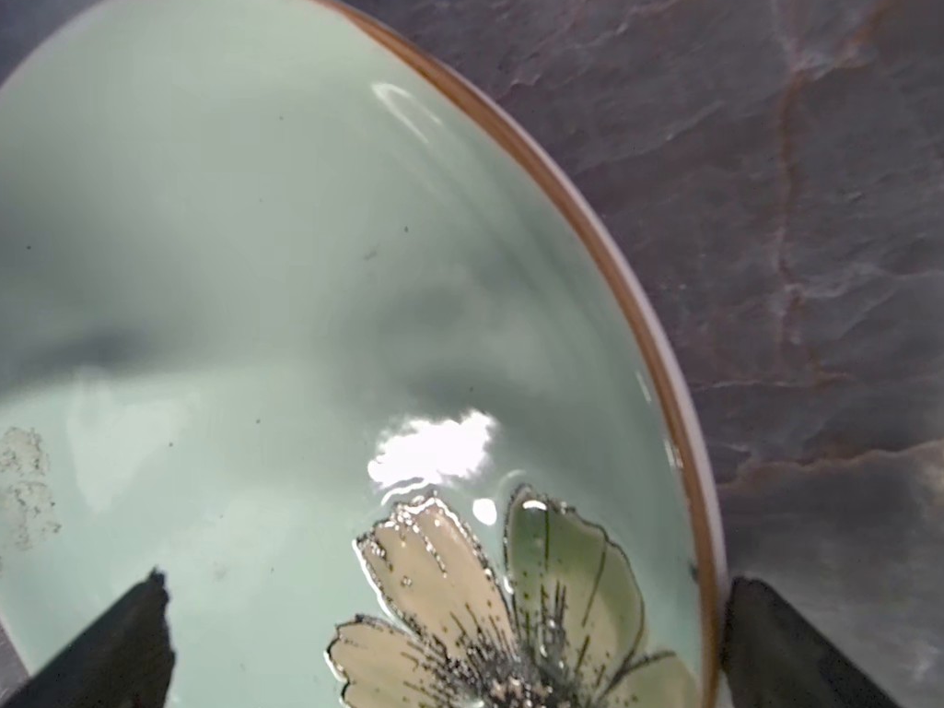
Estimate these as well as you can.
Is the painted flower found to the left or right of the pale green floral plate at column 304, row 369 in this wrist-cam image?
Right.
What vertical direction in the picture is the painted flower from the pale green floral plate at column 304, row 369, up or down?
Down.
